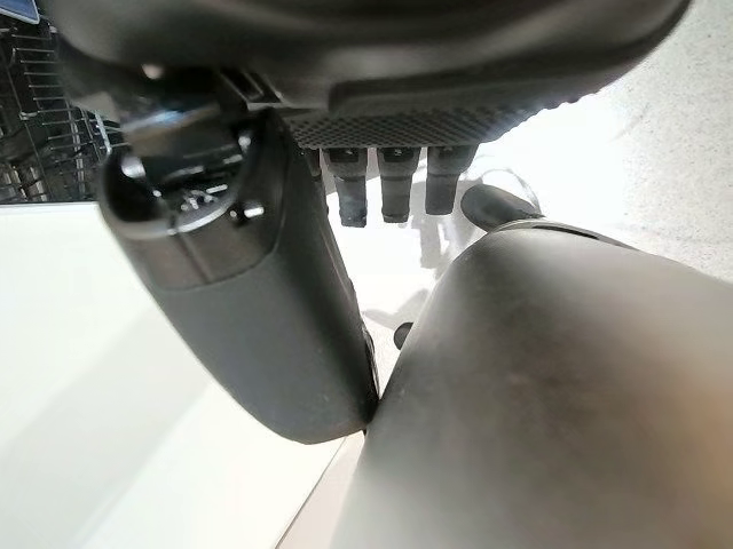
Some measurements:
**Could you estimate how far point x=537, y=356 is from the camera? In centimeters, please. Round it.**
Approx. 7 cm

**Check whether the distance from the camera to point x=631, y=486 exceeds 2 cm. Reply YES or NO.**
YES

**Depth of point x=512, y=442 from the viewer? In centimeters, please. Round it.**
Approx. 6 cm

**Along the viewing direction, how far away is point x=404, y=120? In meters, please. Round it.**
Approx. 0.06 m

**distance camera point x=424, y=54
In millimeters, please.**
Approx. 44 mm

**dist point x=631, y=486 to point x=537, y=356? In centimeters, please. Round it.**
Approx. 3 cm

